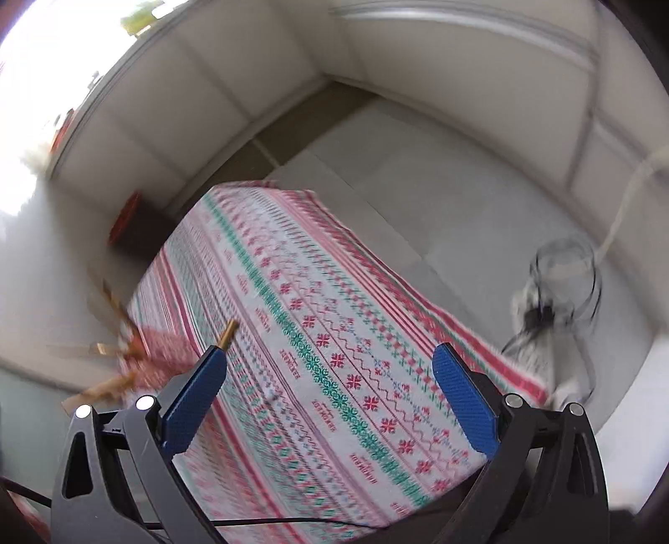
### Ranking the striped patterned tablecloth at (335, 335) and point (458, 466) by distance from the camera, which comes out farther? Reply in plain English.
Farther: the striped patterned tablecloth at (335, 335)

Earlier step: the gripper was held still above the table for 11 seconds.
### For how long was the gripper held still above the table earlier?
It was held still for 11 seconds.

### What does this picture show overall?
A wide-angle view shows a black gripper with blue pads over a table covered in a red, green and white patterned cloth, with a bundle of wooden-looking sticks at the left and cables on the grey floor.

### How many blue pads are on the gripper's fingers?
Two blue pads

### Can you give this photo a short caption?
Gripper above a festive patterned cloth

### What's the as-the-crow-flies distance from point (335, 203) to the striped patterned tablecloth at (335, 335)? Reply in plain English.
Around 49.1 cm.

